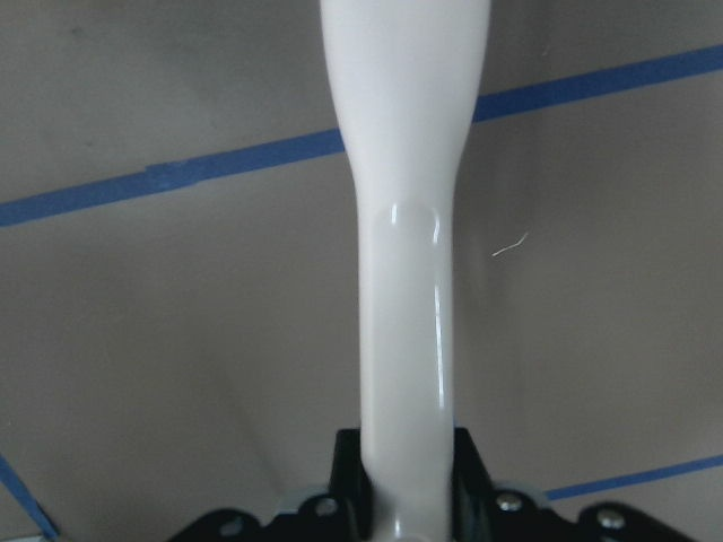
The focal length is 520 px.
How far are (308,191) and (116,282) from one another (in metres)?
0.095

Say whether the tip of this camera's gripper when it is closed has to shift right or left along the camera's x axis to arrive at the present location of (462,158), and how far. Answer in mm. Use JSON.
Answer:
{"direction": "right", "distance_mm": 29}

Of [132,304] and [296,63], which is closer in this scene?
[296,63]

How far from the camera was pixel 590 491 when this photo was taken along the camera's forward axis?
1.081 ft

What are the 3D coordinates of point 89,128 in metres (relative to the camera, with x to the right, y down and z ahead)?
(-0.104, -0.055, 0.200)

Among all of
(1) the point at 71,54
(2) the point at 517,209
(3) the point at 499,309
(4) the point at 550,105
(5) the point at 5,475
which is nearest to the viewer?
(1) the point at 71,54

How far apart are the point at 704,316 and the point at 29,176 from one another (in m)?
0.320

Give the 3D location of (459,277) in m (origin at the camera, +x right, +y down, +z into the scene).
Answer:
(0.045, 0.002, 0.246)

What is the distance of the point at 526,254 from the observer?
244 millimetres

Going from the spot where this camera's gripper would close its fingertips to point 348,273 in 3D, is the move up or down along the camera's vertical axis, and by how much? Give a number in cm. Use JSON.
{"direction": "up", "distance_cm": 5.7}

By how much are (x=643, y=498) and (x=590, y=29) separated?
29.2 cm

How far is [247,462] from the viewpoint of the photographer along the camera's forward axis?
290 mm

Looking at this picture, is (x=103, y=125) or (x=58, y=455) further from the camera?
(x=58, y=455)

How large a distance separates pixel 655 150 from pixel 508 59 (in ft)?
0.260

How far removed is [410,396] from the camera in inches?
4.93

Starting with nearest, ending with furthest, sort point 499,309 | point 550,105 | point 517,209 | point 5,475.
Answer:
point 550,105
point 517,209
point 499,309
point 5,475

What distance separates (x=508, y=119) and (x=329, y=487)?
0.519 feet

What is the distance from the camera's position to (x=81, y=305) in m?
0.235

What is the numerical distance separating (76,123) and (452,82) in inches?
5.83

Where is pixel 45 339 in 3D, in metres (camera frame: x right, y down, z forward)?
(-0.147, 0.031, 0.242)

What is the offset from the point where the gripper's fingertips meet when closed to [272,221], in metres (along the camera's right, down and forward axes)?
(-0.051, -0.080, 0.064)

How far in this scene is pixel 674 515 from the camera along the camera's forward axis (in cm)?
35.1

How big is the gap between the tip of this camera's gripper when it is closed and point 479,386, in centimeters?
12.8

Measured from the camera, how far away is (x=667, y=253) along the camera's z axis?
250mm

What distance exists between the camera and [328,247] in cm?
23.3

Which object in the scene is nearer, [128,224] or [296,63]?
[296,63]

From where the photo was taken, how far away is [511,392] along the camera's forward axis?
28.3 centimetres
